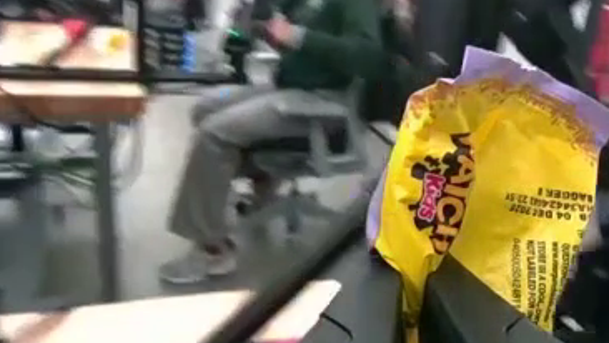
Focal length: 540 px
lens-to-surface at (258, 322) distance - 414 mm
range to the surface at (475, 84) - 97 mm
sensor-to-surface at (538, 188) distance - 99 mm
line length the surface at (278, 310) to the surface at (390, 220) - 342 mm
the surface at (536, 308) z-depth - 100 mm
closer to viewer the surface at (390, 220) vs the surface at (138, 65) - the surface at (390, 220)
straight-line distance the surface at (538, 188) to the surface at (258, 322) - 343 mm
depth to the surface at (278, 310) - 419 mm
